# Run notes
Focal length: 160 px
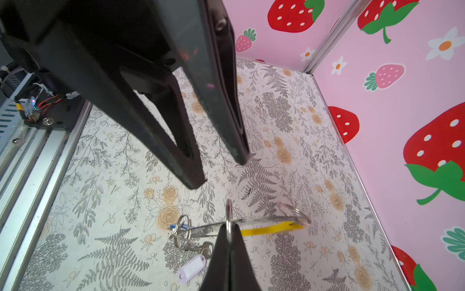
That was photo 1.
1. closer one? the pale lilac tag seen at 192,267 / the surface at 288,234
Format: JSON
{"result": "pale lilac tag seen at 192,267"}
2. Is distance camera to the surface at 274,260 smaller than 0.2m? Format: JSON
{"result": false}
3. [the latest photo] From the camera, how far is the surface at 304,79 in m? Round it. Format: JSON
{"result_m": 0.67}
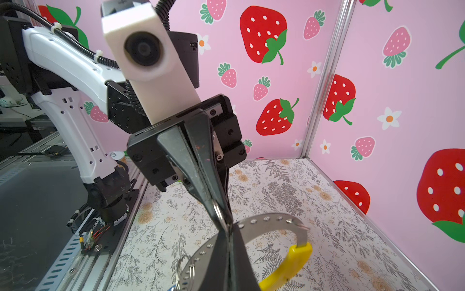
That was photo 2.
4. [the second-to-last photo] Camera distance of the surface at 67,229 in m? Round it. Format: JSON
{"result_m": 0.26}
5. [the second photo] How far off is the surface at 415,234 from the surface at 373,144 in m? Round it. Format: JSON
{"result_m": 0.25}
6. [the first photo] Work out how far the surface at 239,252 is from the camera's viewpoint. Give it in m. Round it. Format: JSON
{"result_m": 0.07}
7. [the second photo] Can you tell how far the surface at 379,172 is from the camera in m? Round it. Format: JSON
{"result_m": 0.51}
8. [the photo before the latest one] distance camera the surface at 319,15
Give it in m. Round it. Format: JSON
{"result_m": 0.58}
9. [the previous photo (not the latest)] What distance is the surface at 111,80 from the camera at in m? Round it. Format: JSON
{"result_m": 0.06}
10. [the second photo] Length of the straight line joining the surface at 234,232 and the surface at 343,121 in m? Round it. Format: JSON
{"result_m": 0.73}
